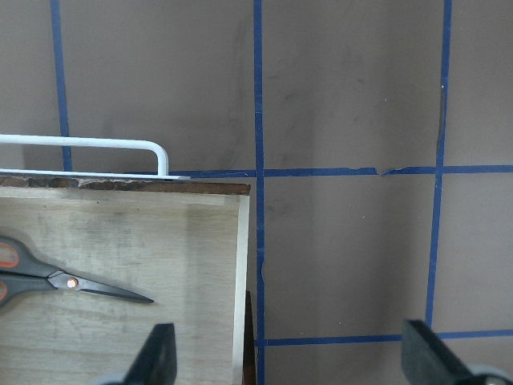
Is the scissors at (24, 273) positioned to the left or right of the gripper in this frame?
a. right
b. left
b.
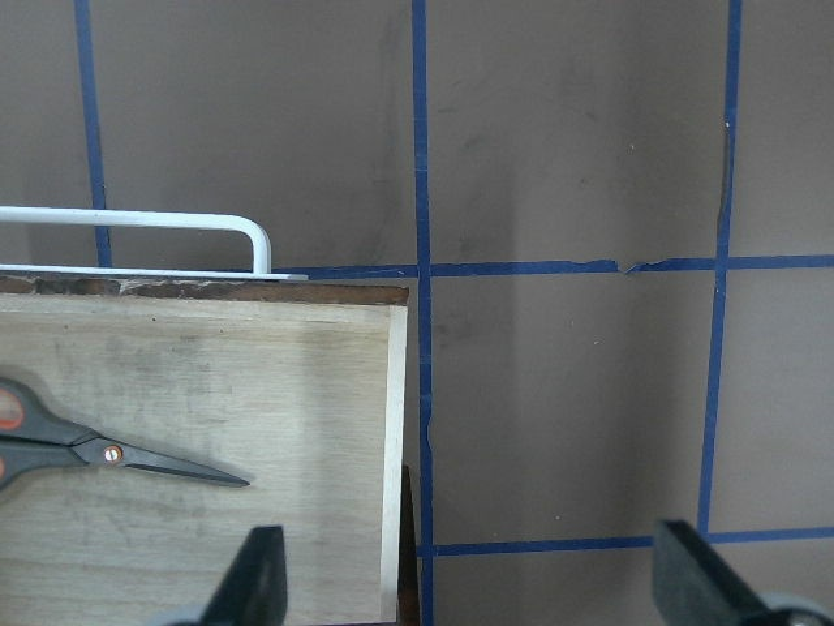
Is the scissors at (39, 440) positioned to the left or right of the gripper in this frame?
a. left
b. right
a.
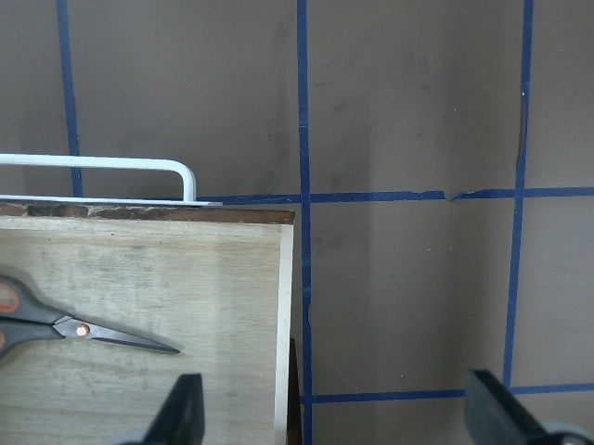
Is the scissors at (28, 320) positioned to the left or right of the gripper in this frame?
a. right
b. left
b.
